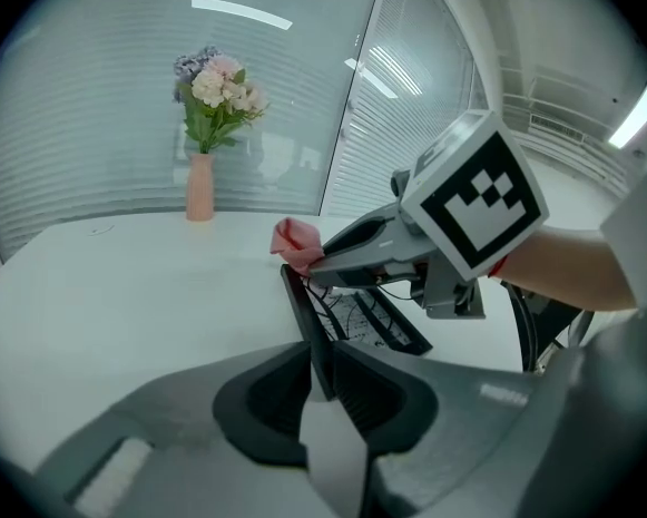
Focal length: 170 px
Q1. Tell me the distance between the spot at pixel (443,353) and the spot at pixel (365,118). (Unit: centimeters)
A1. 64.7 cm

Q2. Which has the larger depth value, the spot at pixel (304,315) or the spot at pixel (254,116)?
A2. The spot at pixel (254,116)

Q3. What is the direct line distance between the spot at pixel (304,315) and the spot at pixel (252,326)? (Unit: centimeters)
A3. 4.6 cm

Q4. camera to the spot at pixel (443,353) distance pls
(Unit: centimeters)
A4. 15.2 cm

Q5. Could you work out the distance between the spot at pixel (295,136) and the spot at pixel (256,321)? (Unit: centimeters)
A5. 45.6 cm

Q6. Depth estimate for the spot at pixel (295,136), please. (Unit: centimeters)
A6. 38.4 cm

